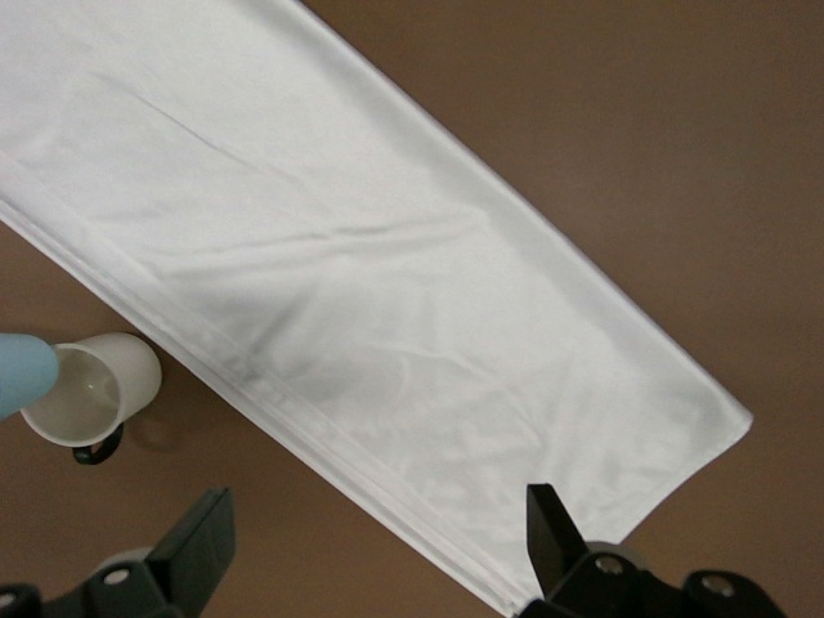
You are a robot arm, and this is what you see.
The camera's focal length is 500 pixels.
Along the gripper's pointing direction, would the cloth at pixel [388, 285] lie beyond a 0.13 m advance?
Answer: Yes.
In the hand cam, gripper up or down to aim squarely at the cloth at pixel [388, 285]?
Answer: Up.
0.6 m forward along the gripper axis — would that still leave it short of the mug at pixel [90, 385]?
Answer: No.
What lateral offset separates the mug at pixel [90, 385] from the gripper's fingertips? Report lengths in m. Roughly is fine.
Answer: Left 0.30 m.
